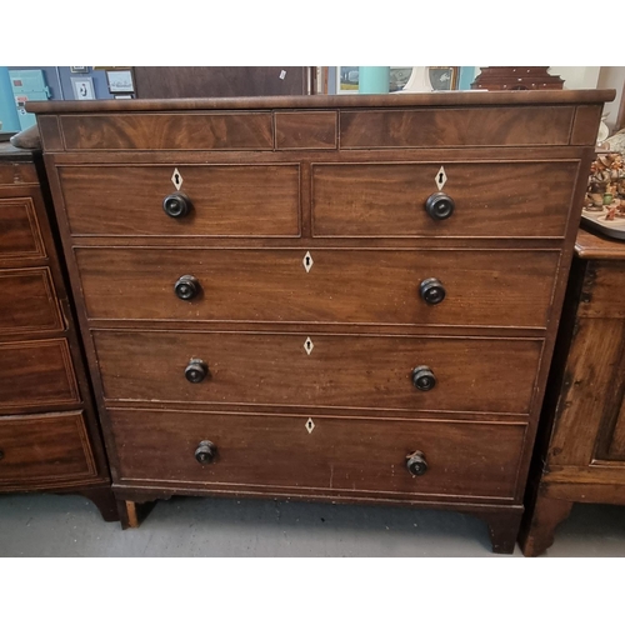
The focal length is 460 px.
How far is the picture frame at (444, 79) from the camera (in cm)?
177.6
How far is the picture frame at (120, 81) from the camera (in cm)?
260.9
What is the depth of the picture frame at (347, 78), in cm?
185.3
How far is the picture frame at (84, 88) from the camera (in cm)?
276.0
